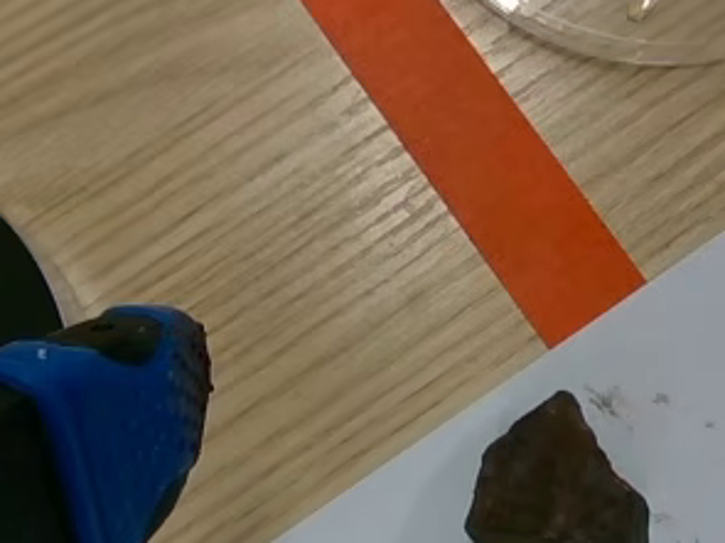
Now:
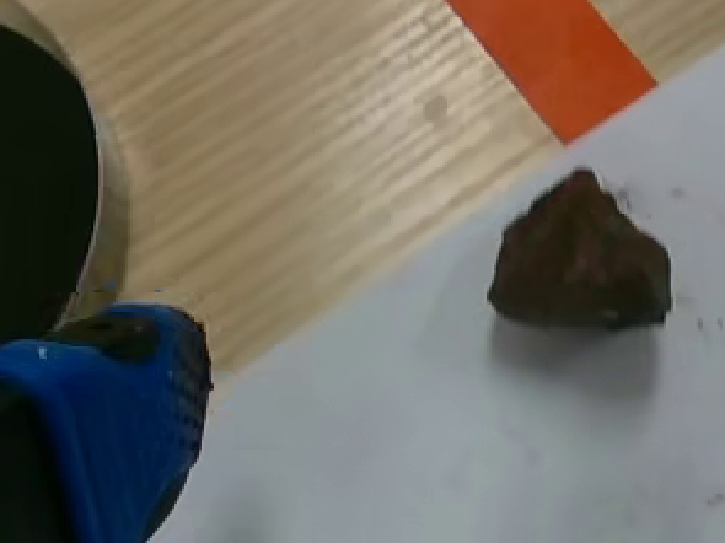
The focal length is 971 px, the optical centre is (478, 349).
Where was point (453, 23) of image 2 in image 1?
[437, 208]
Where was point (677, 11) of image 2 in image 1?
[667, 199]
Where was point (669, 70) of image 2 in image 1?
[657, 265]
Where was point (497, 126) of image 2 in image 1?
[480, 321]
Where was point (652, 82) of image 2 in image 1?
[639, 279]
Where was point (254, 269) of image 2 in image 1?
[229, 472]
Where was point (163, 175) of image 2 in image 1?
hidden
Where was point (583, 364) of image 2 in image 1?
out of view
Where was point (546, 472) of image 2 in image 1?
out of view
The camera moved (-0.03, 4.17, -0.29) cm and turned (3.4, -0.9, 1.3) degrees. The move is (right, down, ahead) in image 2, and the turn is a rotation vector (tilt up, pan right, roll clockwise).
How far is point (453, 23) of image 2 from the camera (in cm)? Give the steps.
Match in image 1: (437, 208)
Lens distortion: small
Corrected for the turn = (437, 208) rotated by (-3.4, 0.9, -1.3) degrees = (450, 267)
Shift in y = 267 - 23 = 244 px
Pixels from centre = 267 - 349 = -82 px
Depth = (focal length × move down - pixels from centre × move ahead) / shift = (971 × 4.17 - (-82) × (-0.29)) / 244 = (4049.07 - 23.78) / 244 = 4025.29 / 244 = 16.5 cm
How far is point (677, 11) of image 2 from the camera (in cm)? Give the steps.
Match in image 1: (667, 199)
Lens distortion: small
Corrected for the turn = (667, 199) rotated by (-3.4, 0.9, -1.3) degrees = (679, 253)
Shift in y = 253 - 11 = 242 px
Pixels from centre = 253 - 349 = -96 px
Depth = (focal length × move down - pixels from centre × move ahead) / shift = (971 × 4.17 - (-96) × (-0.29)) / 242 = (4049.07 - 27.84) / 242 = 4021.23 / 242 = 16.6 cm
